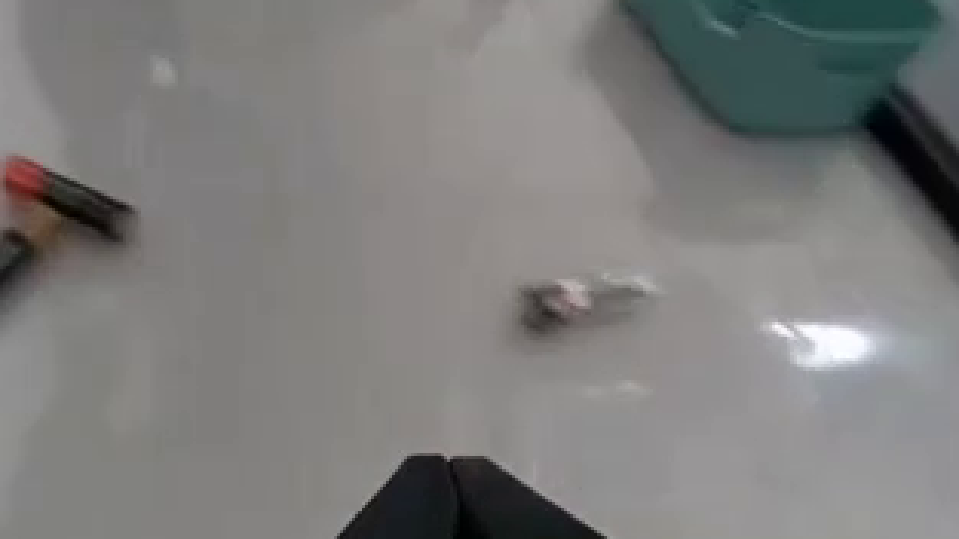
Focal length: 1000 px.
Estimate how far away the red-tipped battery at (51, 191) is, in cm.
34.0
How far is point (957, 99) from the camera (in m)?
2.143
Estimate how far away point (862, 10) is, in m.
0.465
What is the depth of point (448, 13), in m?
0.484
